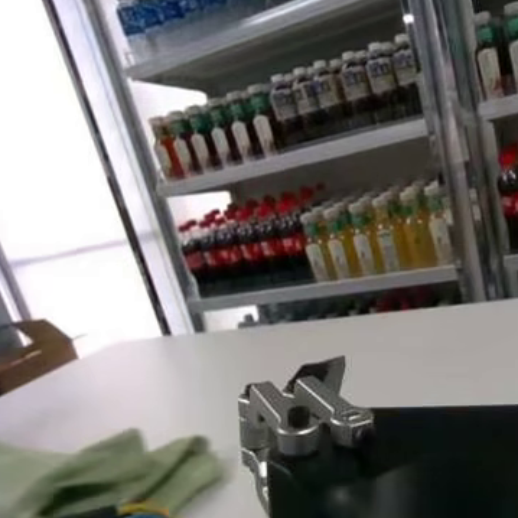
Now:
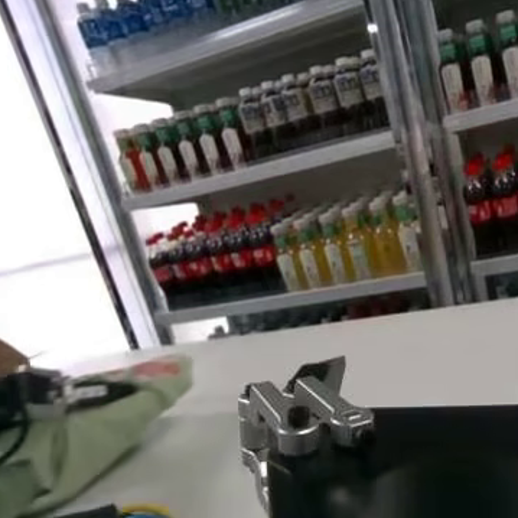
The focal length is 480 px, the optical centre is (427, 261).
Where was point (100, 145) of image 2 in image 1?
[139, 132]
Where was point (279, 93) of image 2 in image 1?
[310, 79]
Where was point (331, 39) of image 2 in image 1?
[364, 24]
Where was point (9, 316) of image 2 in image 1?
[52, 299]
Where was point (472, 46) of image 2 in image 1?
[510, 30]
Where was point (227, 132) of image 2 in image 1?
[258, 119]
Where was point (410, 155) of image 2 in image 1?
[443, 144]
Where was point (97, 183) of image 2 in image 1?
[135, 170]
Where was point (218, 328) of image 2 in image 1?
[248, 316]
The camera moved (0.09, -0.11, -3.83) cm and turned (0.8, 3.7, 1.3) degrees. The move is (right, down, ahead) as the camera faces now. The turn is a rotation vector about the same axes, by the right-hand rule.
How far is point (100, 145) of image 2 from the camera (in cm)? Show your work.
In image 1: (139, 132)
Lens distortion: small
Corrected for the turn = (139, 132) rotated by (-0.8, -3.7, -1.3) degrees = (93, 141)
Disparity in x = 93 - 100 = -7 px, too small to triangulate
Estimated depth ~ 208.4 cm
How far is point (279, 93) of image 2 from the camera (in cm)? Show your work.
In image 1: (310, 79)
Lens distortion: small
Corrected for the turn = (310, 79) rotated by (-0.8, -3.7, -1.3) degrees = (273, 86)
Disparity in y = 86 - 93 = -7 px, too small to triangulate
Estimated depth ~ 124.4 cm
